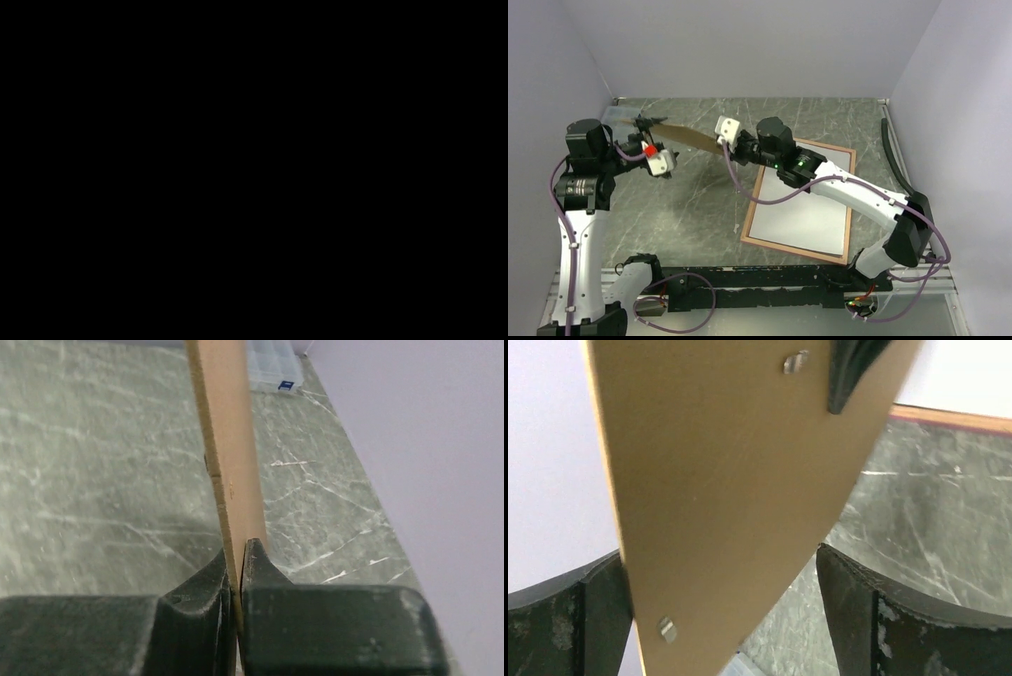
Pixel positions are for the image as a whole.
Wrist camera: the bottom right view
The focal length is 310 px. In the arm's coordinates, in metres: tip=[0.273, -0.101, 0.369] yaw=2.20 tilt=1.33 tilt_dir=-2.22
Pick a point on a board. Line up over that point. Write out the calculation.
Board: at (726, 482)
Going straight down, the gripper lands at: (730, 548)
Offset right in the image ~ 0.018 m
Offset up in the image ~ 0.024 m
Image right, in the arm's axes = (cos(yaw), sin(yaw)) = (cos(2.20), sin(2.20)) = (-0.589, 0.808)
Image up, in the arm's axes = (-sin(yaw), cos(yaw)) = (-0.808, -0.589)
Move = offset right * image right + offset up * image up = 0.018 * (-0.589, 0.808) + 0.024 * (-0.808, -0.589) = (-0.030, 0.000) m
Target = tip + move = (0.273, -0.101) + (-0.030, 0.000) = (0.243, -0.101) m
Length of the move = sqrt((-0.030)**2 + 0.000**2) = 0.030 m
Lined up to begin with (within 0.02 m)? 0.030 >= 0.02, so no
